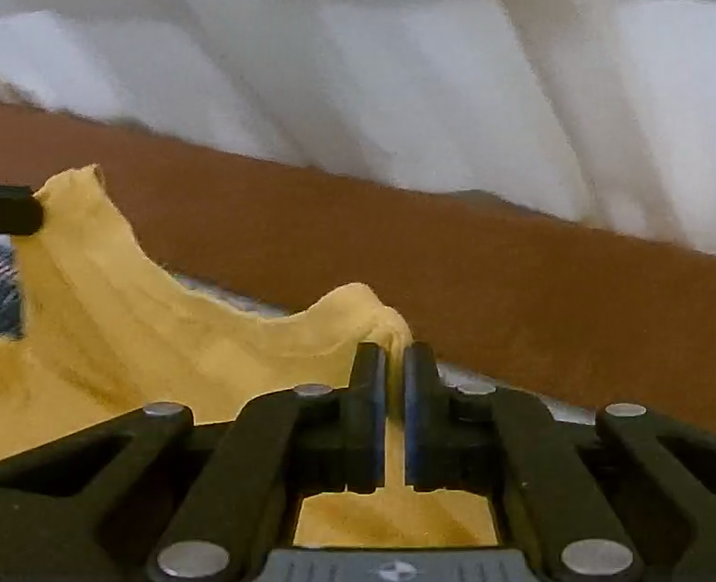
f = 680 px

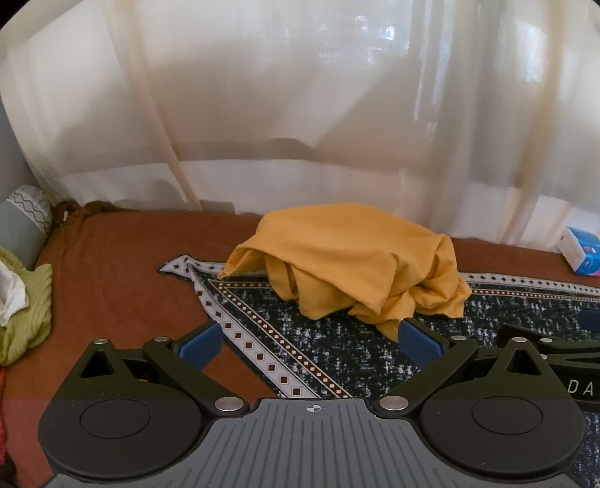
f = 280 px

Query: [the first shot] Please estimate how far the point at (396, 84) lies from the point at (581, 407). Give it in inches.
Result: 6.5 inches
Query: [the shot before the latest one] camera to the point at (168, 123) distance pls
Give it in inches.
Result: 17.5 inches
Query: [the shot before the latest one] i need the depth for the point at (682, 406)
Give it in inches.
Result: 9.6 inches
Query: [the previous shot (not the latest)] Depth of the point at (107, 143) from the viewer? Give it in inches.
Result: 19.4 inches
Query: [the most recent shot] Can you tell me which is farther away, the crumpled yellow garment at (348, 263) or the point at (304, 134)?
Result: the point at (304, 134)
